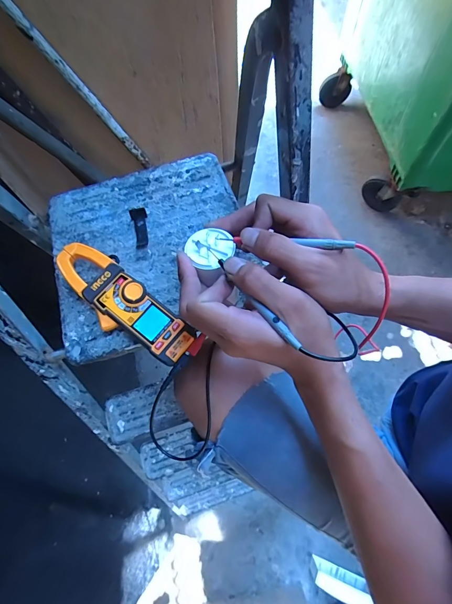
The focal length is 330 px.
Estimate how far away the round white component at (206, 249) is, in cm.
31.8
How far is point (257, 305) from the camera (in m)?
0.282
